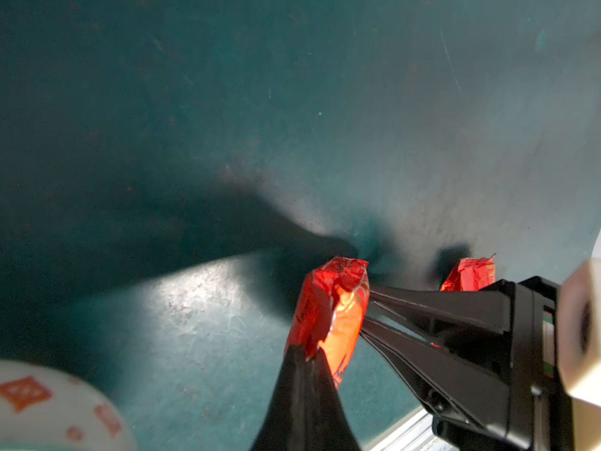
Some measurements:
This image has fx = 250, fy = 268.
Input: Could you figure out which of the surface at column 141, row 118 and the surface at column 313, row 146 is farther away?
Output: the surface at column 313, row 146
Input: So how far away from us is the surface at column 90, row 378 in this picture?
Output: approx. 10.9 cm
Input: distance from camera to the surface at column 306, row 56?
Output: approx. 10.9 cm
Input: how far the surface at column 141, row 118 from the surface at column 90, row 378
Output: approx. 10.2 cm
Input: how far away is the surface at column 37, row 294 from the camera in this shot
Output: approx. 9.2 cm
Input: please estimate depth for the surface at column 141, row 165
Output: approx. 9.4 cm
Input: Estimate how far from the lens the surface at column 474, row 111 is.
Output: approx. 17.2 cm
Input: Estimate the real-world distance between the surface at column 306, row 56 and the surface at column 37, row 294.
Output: approx. 13.4 cm
